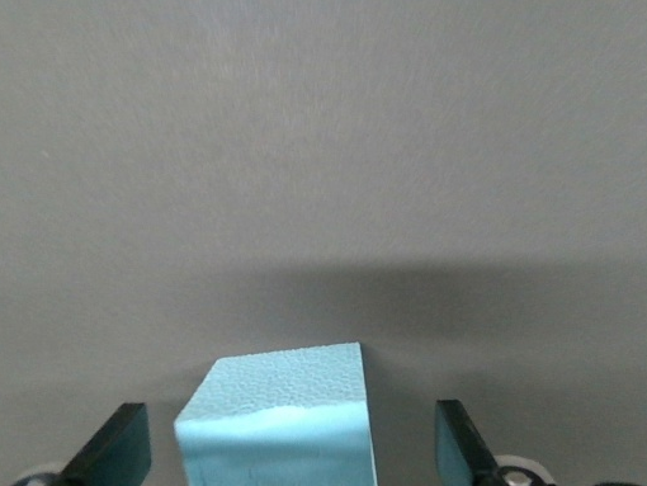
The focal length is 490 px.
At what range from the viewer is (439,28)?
0.183m

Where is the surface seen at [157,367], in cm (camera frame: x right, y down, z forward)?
(-6.7, 5.0, 19.7)

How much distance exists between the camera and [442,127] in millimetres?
186

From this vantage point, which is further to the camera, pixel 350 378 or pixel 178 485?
pixel 178 485

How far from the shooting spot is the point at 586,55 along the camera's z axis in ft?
0.600

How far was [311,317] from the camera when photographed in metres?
0.194

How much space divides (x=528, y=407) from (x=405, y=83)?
137 millimetres

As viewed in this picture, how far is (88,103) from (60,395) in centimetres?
11.8

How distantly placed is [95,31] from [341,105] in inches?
3.84

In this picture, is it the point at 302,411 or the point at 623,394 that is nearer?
the point at 302,411

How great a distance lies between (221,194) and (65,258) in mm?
68

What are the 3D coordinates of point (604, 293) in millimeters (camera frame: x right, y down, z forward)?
(110, 20, 191)

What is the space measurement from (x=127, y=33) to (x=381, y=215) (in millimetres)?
118

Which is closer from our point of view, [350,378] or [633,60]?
[350,378]

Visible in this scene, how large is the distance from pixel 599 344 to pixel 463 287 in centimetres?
5.9

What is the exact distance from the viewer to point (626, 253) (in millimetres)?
189

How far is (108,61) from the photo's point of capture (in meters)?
0.187

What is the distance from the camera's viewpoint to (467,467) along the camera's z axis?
0.115 metres

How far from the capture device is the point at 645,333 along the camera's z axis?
0.192 metres

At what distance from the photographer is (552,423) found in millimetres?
196

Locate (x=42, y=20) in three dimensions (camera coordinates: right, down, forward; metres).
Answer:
(-0.107, -0.084, 0.186)
